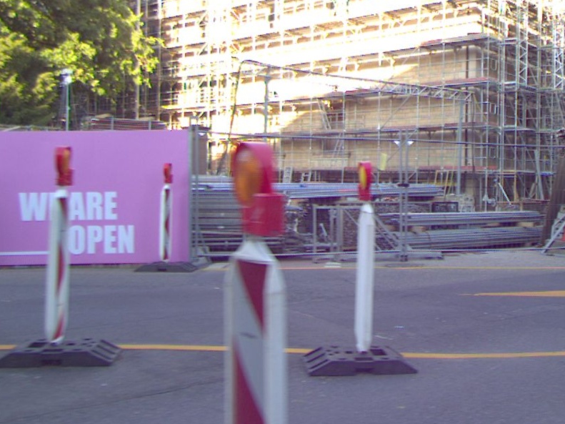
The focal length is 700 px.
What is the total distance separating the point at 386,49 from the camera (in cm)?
3710

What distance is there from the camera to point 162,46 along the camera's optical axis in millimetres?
50817

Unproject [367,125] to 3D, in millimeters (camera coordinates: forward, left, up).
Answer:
(37187, -4588, 4443)

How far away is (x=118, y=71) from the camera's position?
43904mm

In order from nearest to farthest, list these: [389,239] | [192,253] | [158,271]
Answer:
1. [158,271]
2. [192,253]
3. [389,239]

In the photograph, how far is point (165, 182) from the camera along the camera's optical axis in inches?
422

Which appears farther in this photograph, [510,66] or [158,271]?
[510,66]

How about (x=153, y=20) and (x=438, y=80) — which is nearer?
(x=438, y=80)

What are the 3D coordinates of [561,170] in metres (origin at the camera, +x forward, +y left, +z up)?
(14.97, -6.20, 0.88)

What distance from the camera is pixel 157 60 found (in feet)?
171

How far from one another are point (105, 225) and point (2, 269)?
1.54m

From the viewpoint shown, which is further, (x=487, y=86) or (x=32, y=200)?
(x=487, y=86)

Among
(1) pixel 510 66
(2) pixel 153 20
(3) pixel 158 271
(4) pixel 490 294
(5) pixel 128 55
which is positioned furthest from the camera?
(2) pixel 153 20

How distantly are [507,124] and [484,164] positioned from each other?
4008 mm

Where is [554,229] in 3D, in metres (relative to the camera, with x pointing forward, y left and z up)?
(14.28, -5.74, -0.37)

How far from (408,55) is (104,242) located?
2889cm

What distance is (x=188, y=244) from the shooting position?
11.0 metres

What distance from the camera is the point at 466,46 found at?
113 feet

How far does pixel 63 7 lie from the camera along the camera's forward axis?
136 ft

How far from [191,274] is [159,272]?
51 cm

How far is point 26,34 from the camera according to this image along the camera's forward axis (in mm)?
41948

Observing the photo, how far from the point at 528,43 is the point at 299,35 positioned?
47.9 ft

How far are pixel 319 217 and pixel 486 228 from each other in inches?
156
